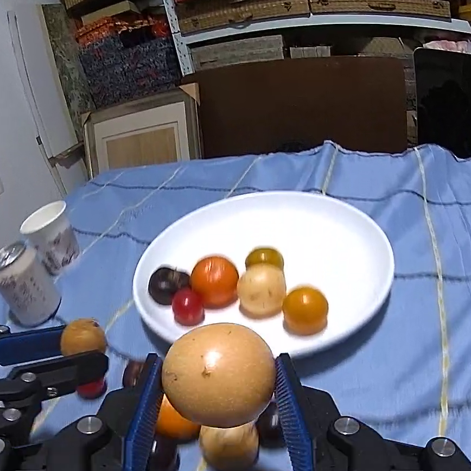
If pixel size alone were used to judge real size, would that method overestimate or underestimate the pale yellow round fruit seen at (218, 369) relative to the tomato seen at (306, 309)? overestimate
With two side-by-side cameras at this spot, which would have the bigger pixel offset between views: the pale yellow round fruit seen at (218, 369) or the tomato seen at (306, 309)? the pale yellow round fruit
After a horizontal flip of the picture, would the tomato seen at (306, 309) sit further to the left or right than the pale yellow round fruit seen at (218, 369)? left
